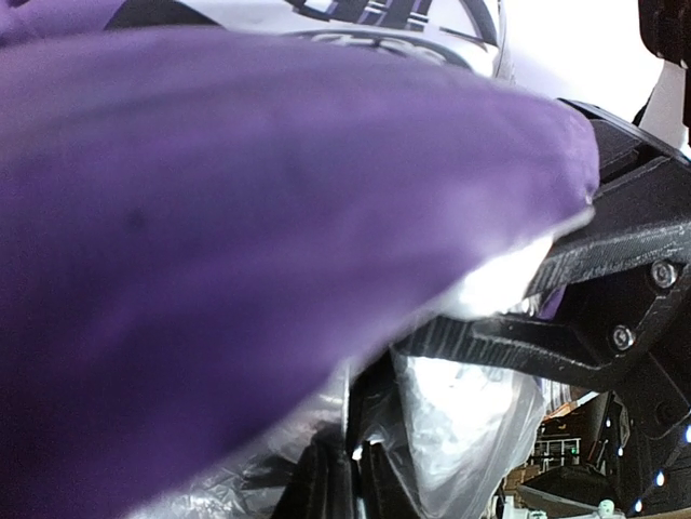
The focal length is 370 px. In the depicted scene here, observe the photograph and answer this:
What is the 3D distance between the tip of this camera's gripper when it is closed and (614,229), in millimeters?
86

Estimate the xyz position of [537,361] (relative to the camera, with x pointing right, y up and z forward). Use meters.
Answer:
(0.047, -0.024, 0.076)

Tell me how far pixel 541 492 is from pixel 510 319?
2.914 m

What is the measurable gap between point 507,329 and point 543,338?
1.3cm

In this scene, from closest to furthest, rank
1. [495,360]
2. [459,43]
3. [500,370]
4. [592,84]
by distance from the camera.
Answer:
1. [459,43]
2. [495,360]
3. [500,370]
4. [592,84]

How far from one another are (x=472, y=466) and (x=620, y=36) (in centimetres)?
55.7

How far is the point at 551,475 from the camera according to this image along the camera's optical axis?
2239mm

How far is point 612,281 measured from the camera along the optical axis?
2.88 inches

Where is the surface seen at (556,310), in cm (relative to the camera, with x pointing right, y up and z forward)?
(5.8, -1.3, 8.6)

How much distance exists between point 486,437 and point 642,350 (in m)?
0.056

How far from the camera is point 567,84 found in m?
0.411

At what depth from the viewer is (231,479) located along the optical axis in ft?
0.338

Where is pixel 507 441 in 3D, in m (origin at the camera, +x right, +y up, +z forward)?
(0.055, -0.057, 0.100)

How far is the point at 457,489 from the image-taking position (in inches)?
4.25

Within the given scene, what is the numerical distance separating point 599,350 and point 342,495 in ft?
0.248

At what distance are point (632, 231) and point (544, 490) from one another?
297.2cm

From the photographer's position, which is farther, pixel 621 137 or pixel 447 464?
pixel 447 464

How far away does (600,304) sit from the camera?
0.077 meters

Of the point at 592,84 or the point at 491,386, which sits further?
the point at 592,84

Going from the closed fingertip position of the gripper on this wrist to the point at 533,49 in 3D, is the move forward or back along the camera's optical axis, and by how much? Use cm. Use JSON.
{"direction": "forward", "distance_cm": 30.8}

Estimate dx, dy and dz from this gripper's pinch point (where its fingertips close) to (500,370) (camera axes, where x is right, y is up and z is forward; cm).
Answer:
(4.6, 2.2, 0.6)

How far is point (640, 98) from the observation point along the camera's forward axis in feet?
1.223

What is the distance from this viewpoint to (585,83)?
15.70 inches

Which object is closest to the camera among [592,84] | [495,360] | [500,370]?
[495,360]

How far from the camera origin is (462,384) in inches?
3.80
